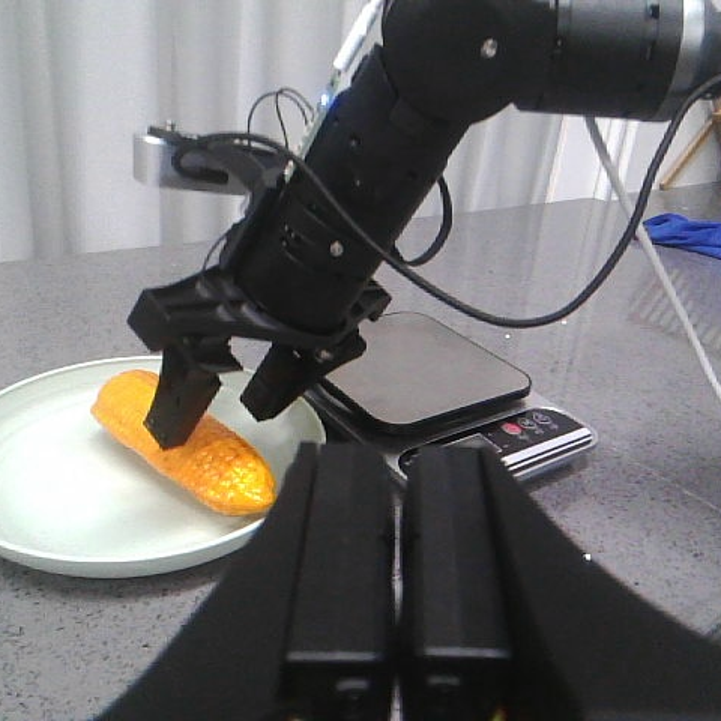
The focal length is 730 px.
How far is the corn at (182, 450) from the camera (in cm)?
39.5
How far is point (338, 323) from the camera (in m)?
0.36
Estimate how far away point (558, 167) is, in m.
1.14
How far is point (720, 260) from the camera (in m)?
0.94
